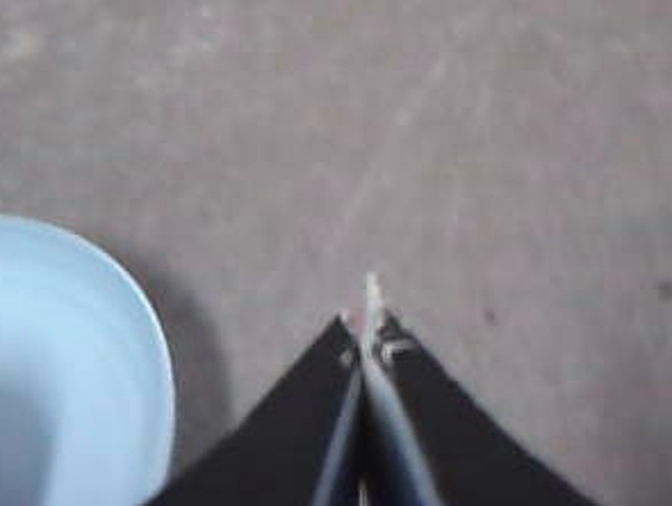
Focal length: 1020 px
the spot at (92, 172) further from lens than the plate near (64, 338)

yes

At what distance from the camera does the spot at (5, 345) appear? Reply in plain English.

The depth is 34cm.

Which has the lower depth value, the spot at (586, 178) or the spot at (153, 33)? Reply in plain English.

That would be the spot at (586, 178).

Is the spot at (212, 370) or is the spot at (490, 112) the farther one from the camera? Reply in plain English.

The spot at (490, 112) is the farther one.

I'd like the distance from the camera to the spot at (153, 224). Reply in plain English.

Depth: 37cm.

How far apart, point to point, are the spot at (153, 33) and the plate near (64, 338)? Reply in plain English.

Roughly 17cm in a straight line.

